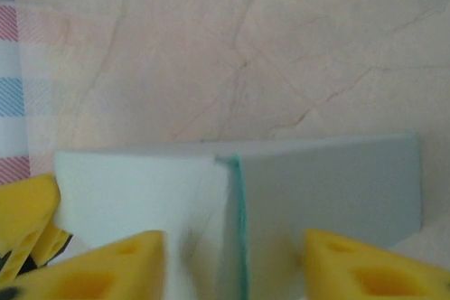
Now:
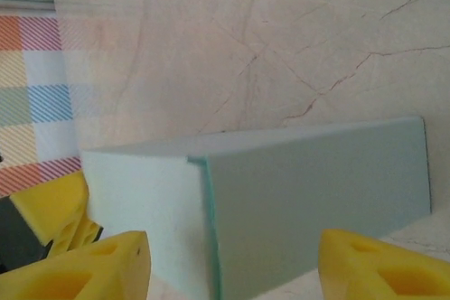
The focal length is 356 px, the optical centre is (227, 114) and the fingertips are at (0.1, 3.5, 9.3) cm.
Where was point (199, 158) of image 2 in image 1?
[230, 159]
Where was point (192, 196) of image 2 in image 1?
[213, 199]
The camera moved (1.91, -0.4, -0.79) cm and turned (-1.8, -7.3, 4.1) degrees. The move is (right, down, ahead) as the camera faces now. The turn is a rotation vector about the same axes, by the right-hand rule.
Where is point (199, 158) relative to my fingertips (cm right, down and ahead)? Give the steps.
Match in image 1: (230, 159)
Lens distortion: small
Without the rotation = (230, 159) rotated by (1.8, 7.3, -4.1) degrees = (278, 146)
Parallax in x = 278 - 199 = 79 px
Pixels from centre = 278 - 227 = 51 px
Depth = (focal length * move right - pixels from centre * move ahead) / parallax = (356 * 1.91 - 51 * (-0.79)) / 79 = (679.96 - (-40.29)) / 79 = 720.25 / 79 = 9.1 cm
Right of the camera = (x - centre x) * depth / focal length = (199 - 227) * 9.1 / 356 = -0.7 cm
Down from the camera = (y - centre y) * depth / focal length = (158 - 114) * 9.1 / 356 = 1.1 cm
From the fingertips = (right, down, depth) - fingertips = (-0.7, 1.1, 9.1) - (0.1, 3.5, 9.3) = (-0.8, -2.4, -0.2) cm
Is that point where the fingertips would close? no
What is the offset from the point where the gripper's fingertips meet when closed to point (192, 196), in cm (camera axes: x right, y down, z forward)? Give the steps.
Match in image 1: (213, 199)
Lens distortion: small
Without the rotation = (213, 199) rotated by (1.8, 7.3, -4.1) degrees = (264, 187)
Parallax in x = 264 - 192 = 72 px
Pixels from centre = 264 - 227 = 37 px
Depth = (focal length * move right - pixels from centre * move ahead) / parallax = (356 * 1.91 - 37 * (-0.79)) / 72 = (679.96 - (-29.23)) / 72 = 709.19 / 72 = 9.8 cm
Right of the camera = (x - centre x) * depth / focal length = (192 - 227) * 9.8 / 356 = -1.0 cm
Down from the camera = (y - centre y) * depth / focal length = (196 - 114) * 9.8 / 356 = 2.3 cm
From the fingertips = (right, down, depth) - fingertips = (-1.0, 2.3, 9.8) - (0.1, 3.5, 9.3) = (-1.1, -1.2, 0.5) cm
Is that point where the fingertips would close? maybe
